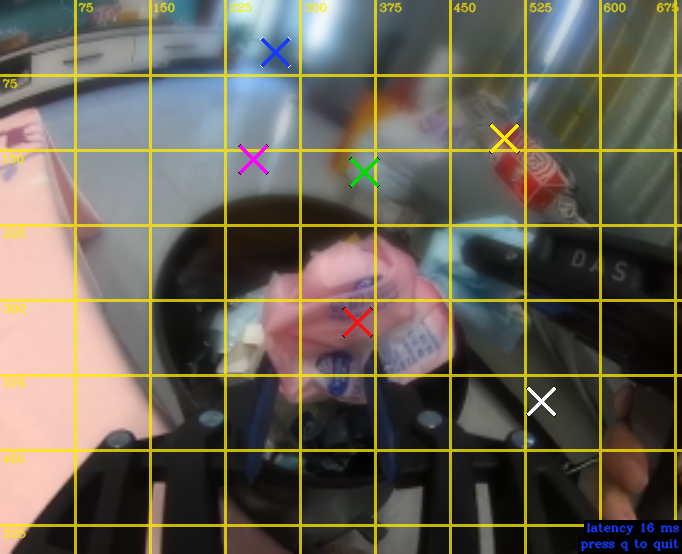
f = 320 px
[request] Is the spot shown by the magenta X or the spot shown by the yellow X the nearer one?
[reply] The spot shown by the yellow X.
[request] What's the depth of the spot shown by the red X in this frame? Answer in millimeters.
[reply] 102 mm.
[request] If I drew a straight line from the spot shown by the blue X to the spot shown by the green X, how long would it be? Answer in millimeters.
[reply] 2073 mm.
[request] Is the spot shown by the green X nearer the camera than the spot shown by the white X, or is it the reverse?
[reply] The spot shown by the white X.
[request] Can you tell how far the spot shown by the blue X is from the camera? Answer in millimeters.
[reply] 2105 mm.
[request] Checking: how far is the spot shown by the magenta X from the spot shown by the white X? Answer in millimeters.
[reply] 1204 mm.
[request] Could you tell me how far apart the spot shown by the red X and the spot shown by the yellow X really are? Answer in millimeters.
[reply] 747 mm.
